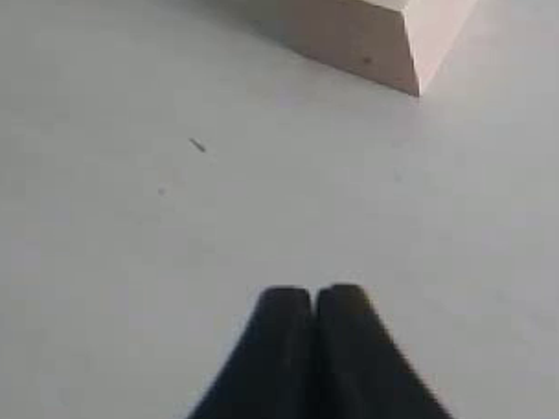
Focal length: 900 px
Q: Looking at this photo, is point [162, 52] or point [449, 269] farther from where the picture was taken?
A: Of the two, point [162, 52] and point [449, 269], the farther is point [162, 52].
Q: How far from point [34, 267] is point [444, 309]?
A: Straight-line distance, point [444, 309] to point [34, 267]: 221 mm.
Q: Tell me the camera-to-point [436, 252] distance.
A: From the lens, point [436, 252] is about 449 mm away.
